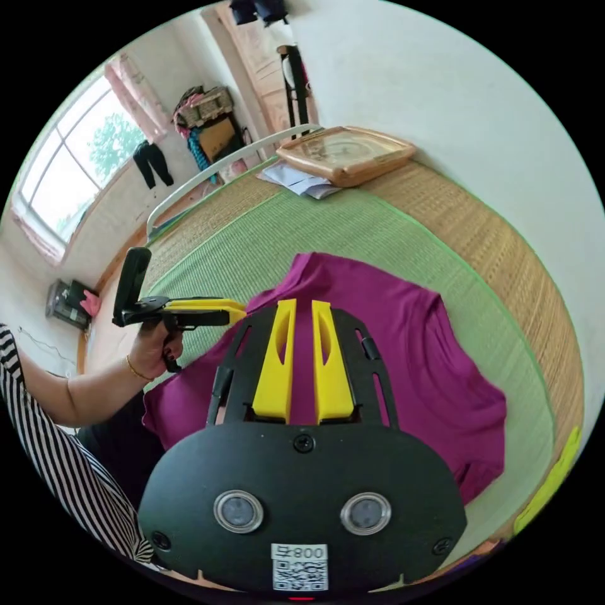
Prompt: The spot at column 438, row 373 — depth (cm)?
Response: 19.5 centimetres

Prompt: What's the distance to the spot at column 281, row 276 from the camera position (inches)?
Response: 12.4 inches

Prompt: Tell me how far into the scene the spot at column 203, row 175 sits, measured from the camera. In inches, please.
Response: 18.6 inches

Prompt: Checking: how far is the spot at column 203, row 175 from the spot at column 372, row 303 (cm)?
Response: 70.0 centimetres

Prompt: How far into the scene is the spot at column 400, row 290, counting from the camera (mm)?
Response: 248 millimetres

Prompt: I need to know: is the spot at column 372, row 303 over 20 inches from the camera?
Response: no

